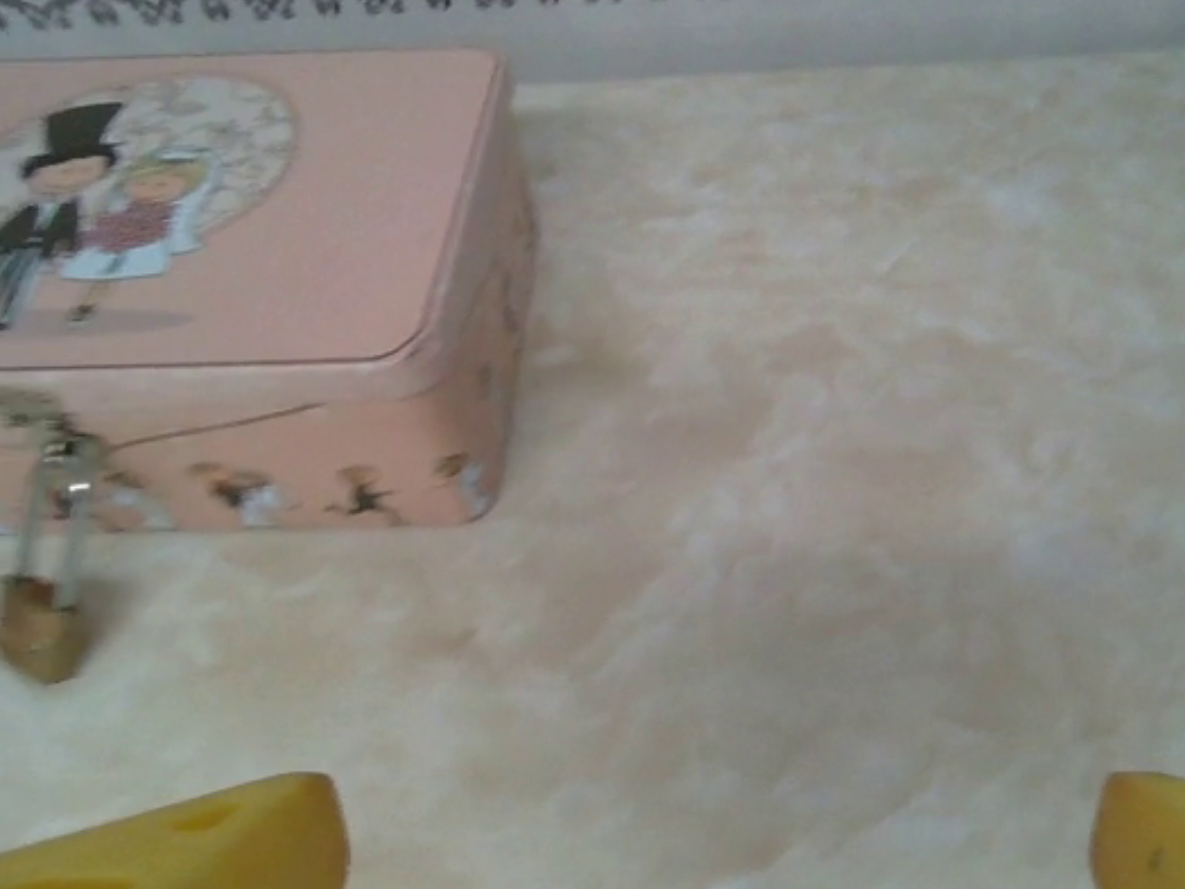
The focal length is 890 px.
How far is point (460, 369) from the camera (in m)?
0.282
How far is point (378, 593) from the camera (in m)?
0.304
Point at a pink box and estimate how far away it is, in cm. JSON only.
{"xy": [265, 256], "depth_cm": 27.8}
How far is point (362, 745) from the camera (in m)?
0.272
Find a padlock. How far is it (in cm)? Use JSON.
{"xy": [44, 636], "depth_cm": 27.6}
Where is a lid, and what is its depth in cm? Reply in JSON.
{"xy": [249, 211], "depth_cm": 29.2}
